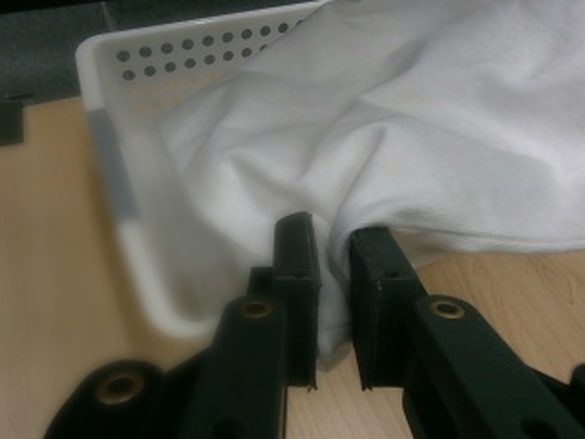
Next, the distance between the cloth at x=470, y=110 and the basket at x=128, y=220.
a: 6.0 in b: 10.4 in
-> a
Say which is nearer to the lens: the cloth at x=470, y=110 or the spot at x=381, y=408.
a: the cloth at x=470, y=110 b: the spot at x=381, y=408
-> a
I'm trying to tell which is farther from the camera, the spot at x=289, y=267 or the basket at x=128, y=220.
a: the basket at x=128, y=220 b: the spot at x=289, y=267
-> a
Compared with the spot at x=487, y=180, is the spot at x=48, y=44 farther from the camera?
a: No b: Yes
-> b
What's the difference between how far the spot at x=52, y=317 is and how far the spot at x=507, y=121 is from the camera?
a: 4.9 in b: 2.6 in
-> a
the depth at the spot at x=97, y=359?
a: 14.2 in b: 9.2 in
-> b
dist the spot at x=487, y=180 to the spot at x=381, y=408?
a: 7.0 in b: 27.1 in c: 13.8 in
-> a
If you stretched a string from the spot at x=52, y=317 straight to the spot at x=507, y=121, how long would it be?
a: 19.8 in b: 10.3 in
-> b
